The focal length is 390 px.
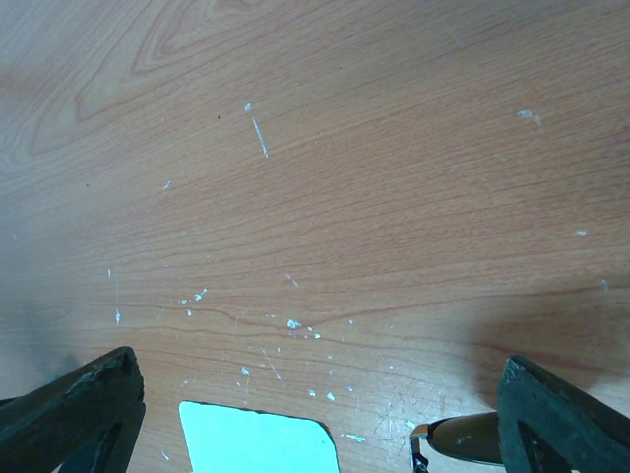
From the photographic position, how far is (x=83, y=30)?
0.304 metres

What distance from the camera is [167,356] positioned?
0.292 m

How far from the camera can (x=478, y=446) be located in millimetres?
121

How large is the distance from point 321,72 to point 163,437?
0.985 feet

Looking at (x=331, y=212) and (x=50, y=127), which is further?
(x=50, y=127)

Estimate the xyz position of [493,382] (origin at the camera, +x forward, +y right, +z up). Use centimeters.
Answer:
(16.0, 7.5, -6.2)

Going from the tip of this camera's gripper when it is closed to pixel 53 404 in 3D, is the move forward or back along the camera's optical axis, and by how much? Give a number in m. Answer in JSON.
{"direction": "back", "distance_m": 0.030}

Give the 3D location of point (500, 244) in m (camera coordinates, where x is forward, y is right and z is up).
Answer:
(0.152, 0.074, -0.004)

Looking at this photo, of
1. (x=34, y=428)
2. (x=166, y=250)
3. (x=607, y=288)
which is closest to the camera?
(x=34, y=428)

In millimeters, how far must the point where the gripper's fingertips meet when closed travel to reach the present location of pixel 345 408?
125

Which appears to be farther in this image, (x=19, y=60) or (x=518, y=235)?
(x=19, y=60)

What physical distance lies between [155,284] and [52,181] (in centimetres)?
17.6

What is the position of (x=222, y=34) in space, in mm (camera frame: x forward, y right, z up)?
(221, -53, 115)

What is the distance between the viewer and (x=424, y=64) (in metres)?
0.160

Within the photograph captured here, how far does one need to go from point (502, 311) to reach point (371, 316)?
0.196 feet

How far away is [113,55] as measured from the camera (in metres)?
0.285

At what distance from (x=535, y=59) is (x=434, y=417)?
154mm

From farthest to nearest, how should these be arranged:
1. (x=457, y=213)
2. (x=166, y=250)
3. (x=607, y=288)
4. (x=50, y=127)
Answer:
(x=50, y=127)
(x=166, y=250)
(x=457, y=213)
(x=607, y=288)

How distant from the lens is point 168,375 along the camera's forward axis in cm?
29.5

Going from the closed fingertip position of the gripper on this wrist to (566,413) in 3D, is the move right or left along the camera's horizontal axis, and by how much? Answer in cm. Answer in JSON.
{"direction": "right", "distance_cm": 4.3}

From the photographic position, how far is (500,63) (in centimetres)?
14.4

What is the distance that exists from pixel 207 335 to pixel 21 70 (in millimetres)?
336

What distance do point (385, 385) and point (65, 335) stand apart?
359 mm

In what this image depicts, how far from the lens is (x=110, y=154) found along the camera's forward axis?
0.303 metres

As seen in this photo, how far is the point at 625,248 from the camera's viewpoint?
0.426 ft

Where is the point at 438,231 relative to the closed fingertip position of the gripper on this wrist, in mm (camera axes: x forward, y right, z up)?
(70, 52, 34)

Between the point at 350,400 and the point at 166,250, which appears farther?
the point at 166,250
